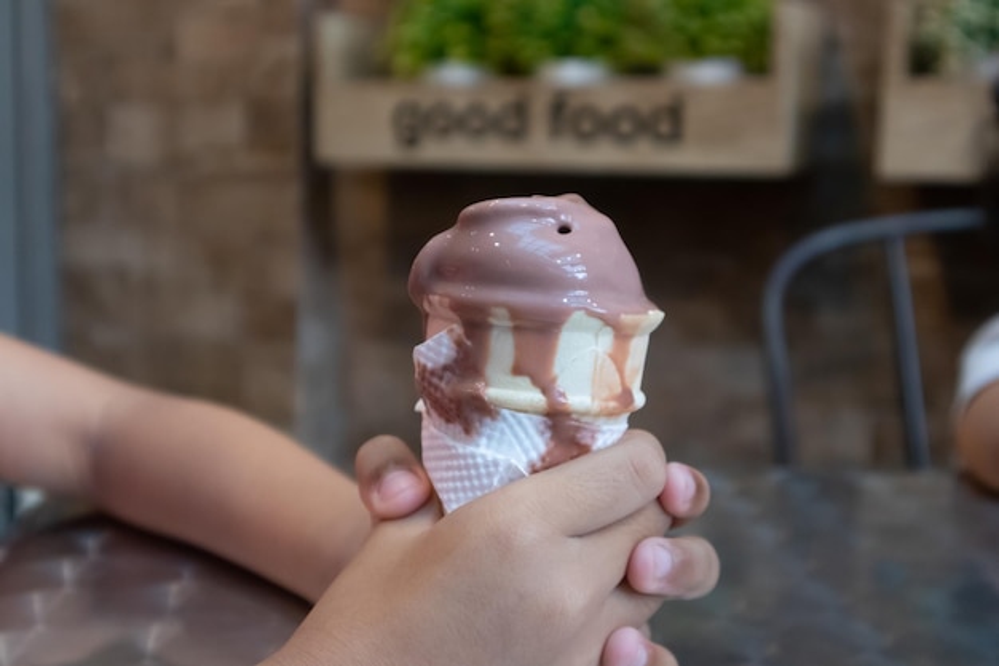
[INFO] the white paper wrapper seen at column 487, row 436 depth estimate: 38.2 centimeters
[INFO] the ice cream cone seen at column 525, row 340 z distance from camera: 37.3 centimeters
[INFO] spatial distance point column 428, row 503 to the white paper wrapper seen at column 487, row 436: 3.3 centimeters
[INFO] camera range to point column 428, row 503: 40.5 centimeters
